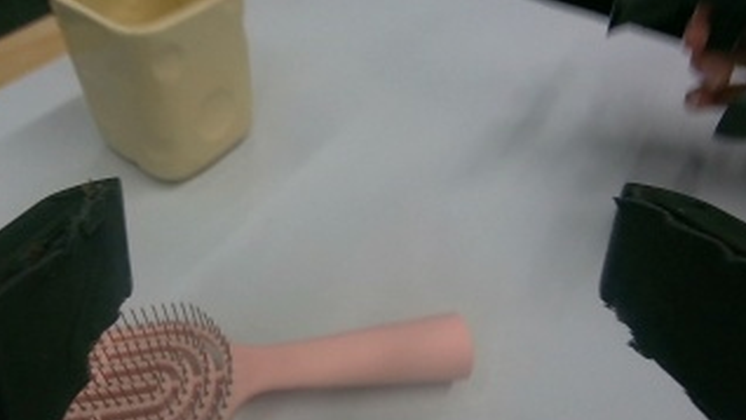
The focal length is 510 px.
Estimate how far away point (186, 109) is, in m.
0.28
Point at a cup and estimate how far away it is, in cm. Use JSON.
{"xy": [156, 62], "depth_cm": 25.0}
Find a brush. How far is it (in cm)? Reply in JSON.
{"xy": [338, 357], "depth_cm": 22.4}
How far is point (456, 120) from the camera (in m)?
0.37
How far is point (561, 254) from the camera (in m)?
0.30
